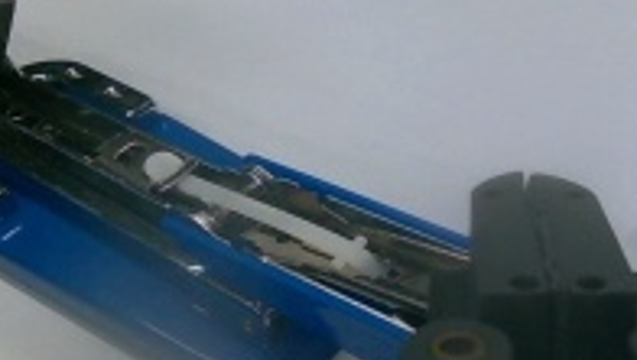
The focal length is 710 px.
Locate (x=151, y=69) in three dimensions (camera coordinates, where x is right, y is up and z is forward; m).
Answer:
(-0.053, 0.036, 0.247)

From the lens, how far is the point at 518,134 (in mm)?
199

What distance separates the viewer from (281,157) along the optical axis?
0.671ft

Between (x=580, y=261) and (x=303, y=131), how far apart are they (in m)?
0.141

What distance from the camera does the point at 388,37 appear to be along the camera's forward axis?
0.246 meters

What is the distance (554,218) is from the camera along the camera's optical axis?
88mm

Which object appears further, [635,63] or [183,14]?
[183,14]

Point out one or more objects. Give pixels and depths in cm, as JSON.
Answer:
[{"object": "stapler", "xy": [147, 241], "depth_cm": 15.8}]

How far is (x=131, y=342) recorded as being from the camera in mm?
157

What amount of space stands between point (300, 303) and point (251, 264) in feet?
0.039

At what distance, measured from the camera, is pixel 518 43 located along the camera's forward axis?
235 mm

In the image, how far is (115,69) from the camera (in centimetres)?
24.9

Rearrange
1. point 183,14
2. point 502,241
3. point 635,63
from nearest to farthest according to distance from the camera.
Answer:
point 502,241
point 635,63
point 183,14

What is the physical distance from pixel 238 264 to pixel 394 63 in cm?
11.8

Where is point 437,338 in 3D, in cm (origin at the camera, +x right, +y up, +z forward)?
(1.2, -1.6, 7.0)

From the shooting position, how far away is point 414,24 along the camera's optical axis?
0.252 metres

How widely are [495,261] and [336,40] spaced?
178mm

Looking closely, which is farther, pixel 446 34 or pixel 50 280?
pixel 446 34
